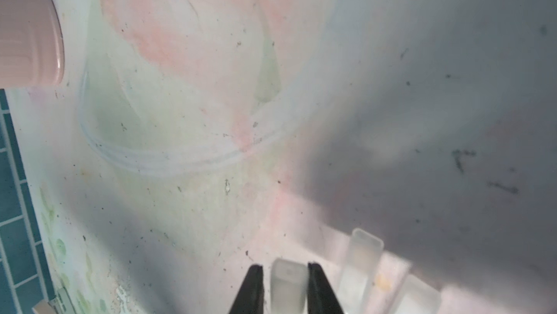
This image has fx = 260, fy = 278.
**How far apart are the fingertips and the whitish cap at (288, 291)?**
9 millimeters

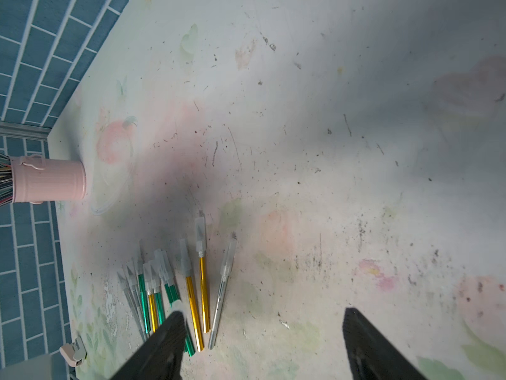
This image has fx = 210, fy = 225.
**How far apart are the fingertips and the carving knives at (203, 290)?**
207 millimeters

